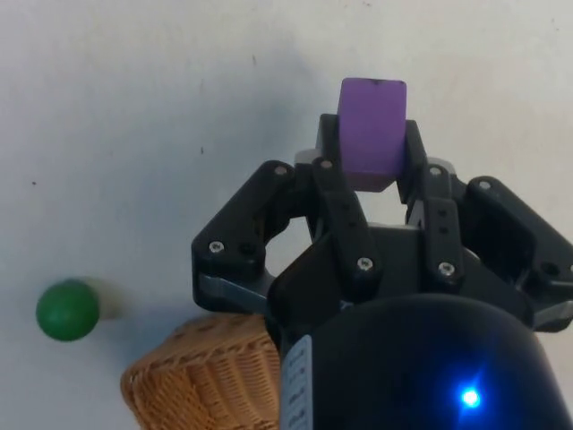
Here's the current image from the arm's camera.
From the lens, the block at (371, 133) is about 8 inches away.
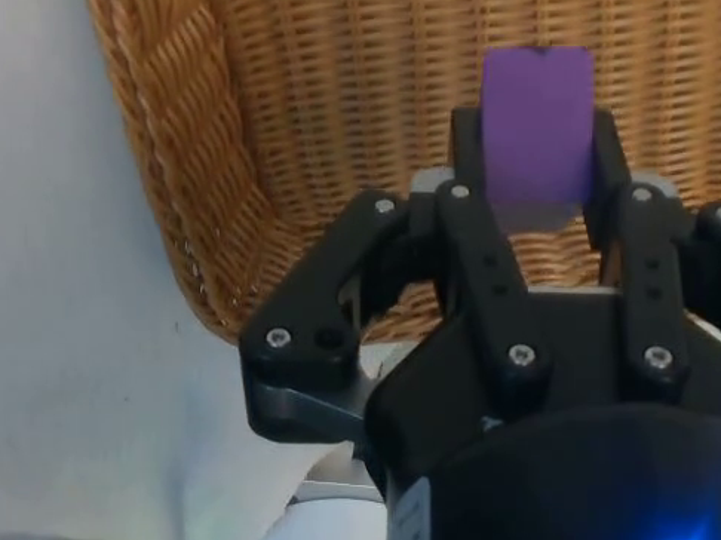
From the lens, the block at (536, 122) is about 8 inches away.
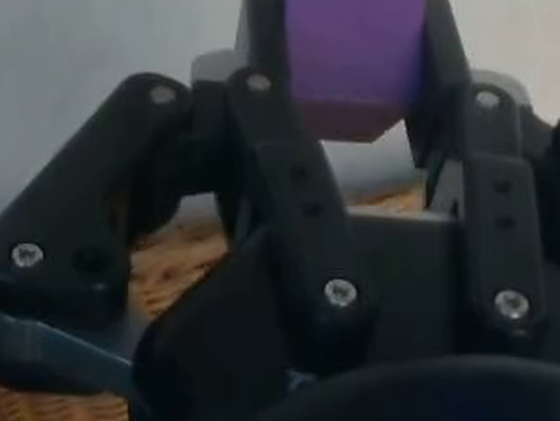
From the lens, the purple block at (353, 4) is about 8 inches away.
